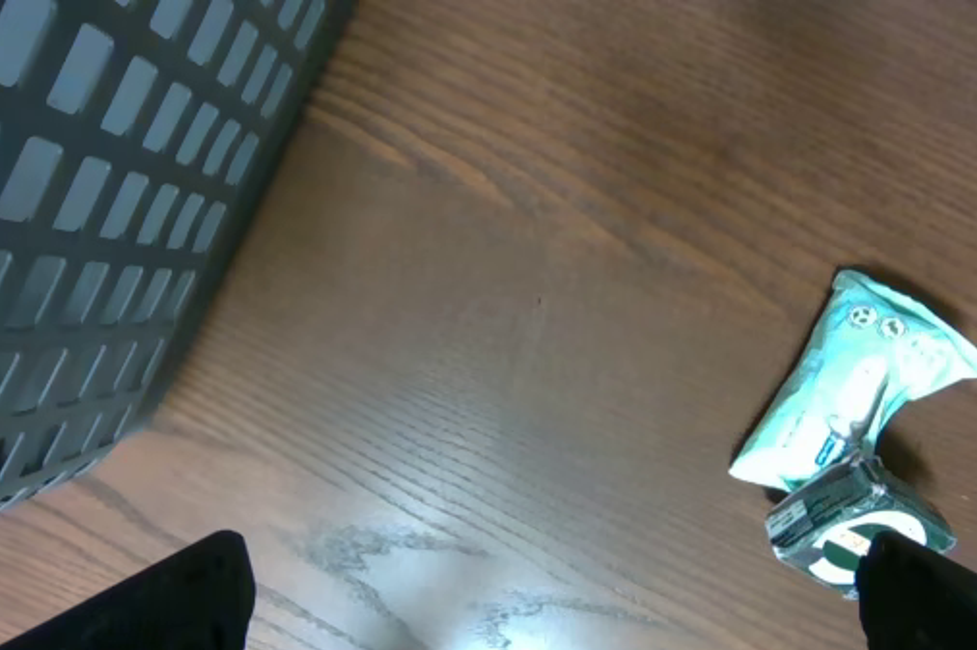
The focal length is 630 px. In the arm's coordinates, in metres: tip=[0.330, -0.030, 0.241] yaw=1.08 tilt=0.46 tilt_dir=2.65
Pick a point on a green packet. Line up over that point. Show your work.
Green packet: pixel (856, 502)
Going straight down, the gripper lands at: (546, 413)
Offset right in the image ≈ 0.145 m
Offset up in the image ≈ -0.035 m
Image right, in the arm's axes = (cos(yaw), sin(yaw)) = (cos(1.08), sin(1.08)) = (0.471, 0.882)
Image up, in the arm's axes = (-sin(yaw), cos(yaw)) = (-0.882, 0.471)
Move = offset right · image right + offset up · image up = 0.145 · (0.471, 0.882) + (-0.035) · (-0.882, 0.471) = (0.099, 0.111) m
Target = tip + move = (0.330, -0.030) + (0.099, 0.111) = (0.429, 0.081) m
Length of the move = √(0.099² + 0.111²) = 0.149 m
Lined up before moving (within 0.02 m)? 0.149 ≥ 0.02, so no
